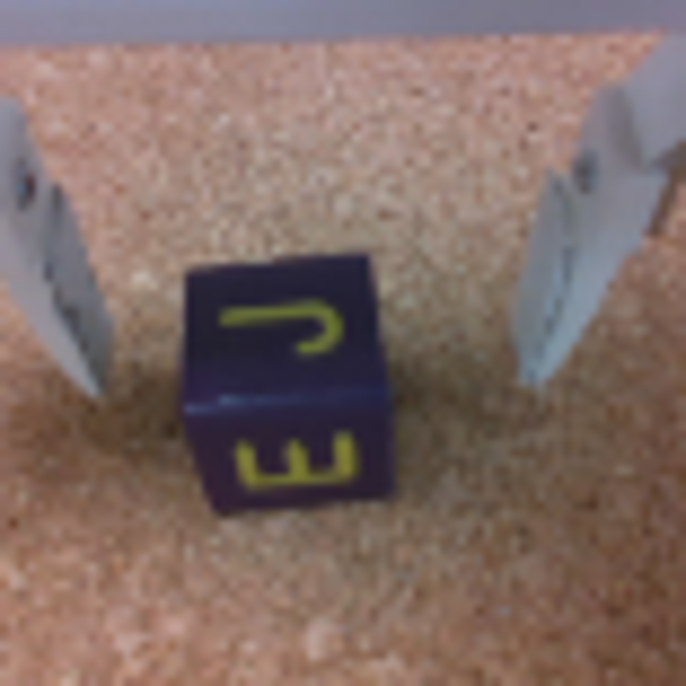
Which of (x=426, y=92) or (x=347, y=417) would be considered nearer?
(x=347, y=417)

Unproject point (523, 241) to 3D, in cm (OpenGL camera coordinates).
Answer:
(4.2, 2.4, -21.6)

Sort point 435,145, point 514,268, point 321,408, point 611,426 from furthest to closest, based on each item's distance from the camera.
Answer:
point 435,145
point 514,268
point 611,426
point 321,408

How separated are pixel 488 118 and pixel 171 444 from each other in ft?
0.404

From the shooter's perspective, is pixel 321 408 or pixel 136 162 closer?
pixel 321 408

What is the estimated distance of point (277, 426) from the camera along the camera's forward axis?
0.509ft

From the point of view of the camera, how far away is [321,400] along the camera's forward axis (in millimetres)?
152

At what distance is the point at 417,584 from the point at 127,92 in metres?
0.169

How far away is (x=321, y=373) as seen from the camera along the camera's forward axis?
154 millimetres

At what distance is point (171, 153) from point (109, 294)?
5.0 cm

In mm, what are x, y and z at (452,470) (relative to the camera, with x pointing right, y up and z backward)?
(21, -25, -179)

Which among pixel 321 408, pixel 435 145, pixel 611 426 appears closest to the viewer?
pixel 321 408

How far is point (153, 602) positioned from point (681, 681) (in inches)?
3.54

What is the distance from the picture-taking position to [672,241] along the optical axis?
0.697 ft

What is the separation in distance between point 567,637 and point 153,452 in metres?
0.086

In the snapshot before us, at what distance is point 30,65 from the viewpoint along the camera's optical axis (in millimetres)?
276

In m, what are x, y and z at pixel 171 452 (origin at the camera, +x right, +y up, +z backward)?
(-0.034, -0.022, -0.186)

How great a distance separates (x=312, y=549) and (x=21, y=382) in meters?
0.076

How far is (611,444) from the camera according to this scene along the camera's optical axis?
0.180 m

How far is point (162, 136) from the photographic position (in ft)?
0.822

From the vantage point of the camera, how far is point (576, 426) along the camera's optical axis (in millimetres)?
183

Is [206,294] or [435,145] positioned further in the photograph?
[435,145]

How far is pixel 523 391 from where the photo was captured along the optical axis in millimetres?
189
